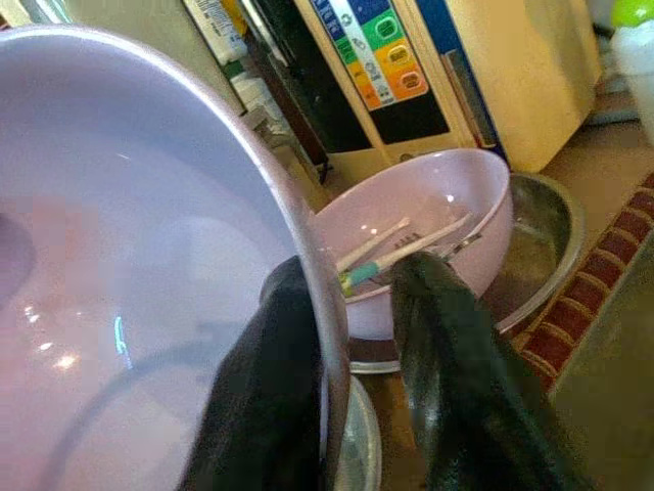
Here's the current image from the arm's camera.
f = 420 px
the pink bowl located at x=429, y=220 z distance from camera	27.0cm
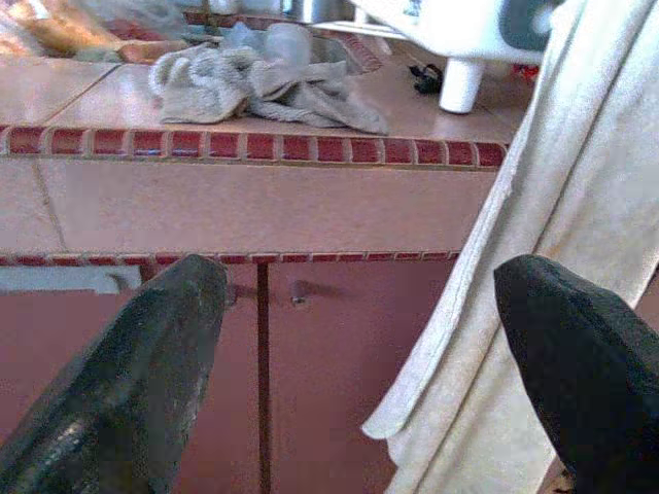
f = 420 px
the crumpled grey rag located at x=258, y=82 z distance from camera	25.3cm
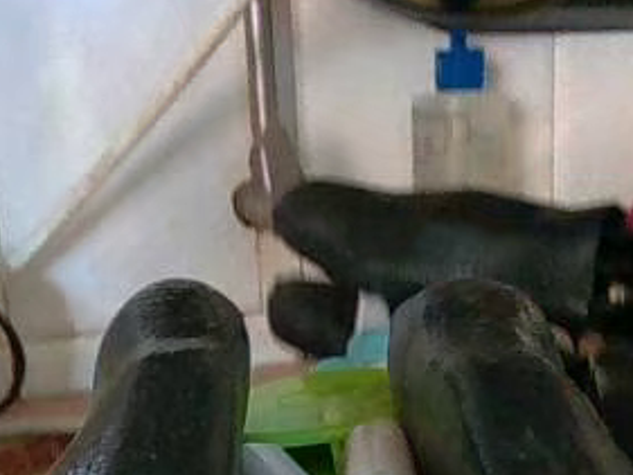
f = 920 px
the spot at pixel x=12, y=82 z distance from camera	52.4cm
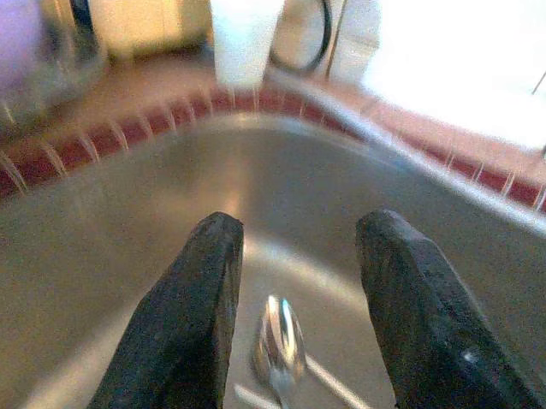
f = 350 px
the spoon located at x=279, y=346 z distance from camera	27.4cm
